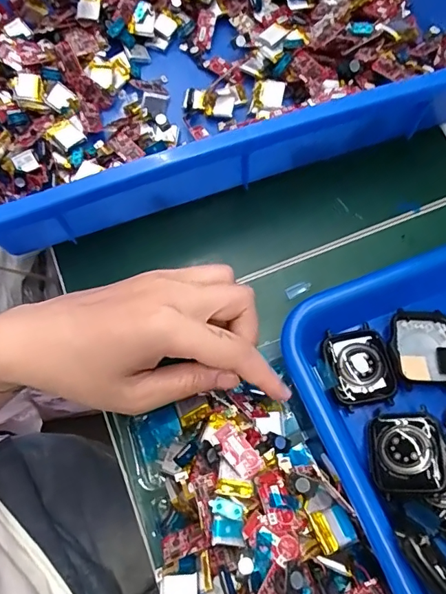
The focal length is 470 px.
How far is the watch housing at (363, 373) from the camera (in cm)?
25.9
